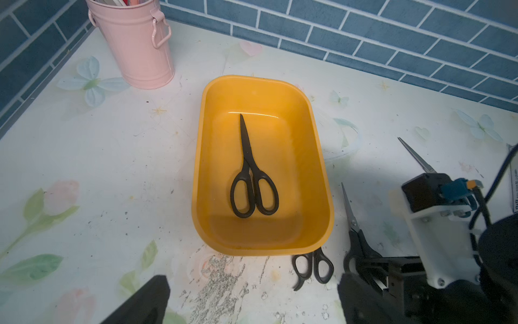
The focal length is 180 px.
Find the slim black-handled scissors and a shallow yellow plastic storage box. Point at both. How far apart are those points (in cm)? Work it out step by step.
Slim black-handled scissors: at (315, 257), depth: about 24.9 cm
Shallow yellow plastic storage box: at (274, 106), depth: about 32.6 cm
Difference in the image plane: about 22.4 cm
Depth difference = 32.6 - 24.9 = 7.7 cm
Total distance = sqrt(difference in the image plane^2 + depth difference^2) = sqrt(22.4^2 + 7.7^2) = 23.7 cm
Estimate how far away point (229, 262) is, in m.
0.233
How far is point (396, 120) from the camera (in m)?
0.404
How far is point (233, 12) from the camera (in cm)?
41.4
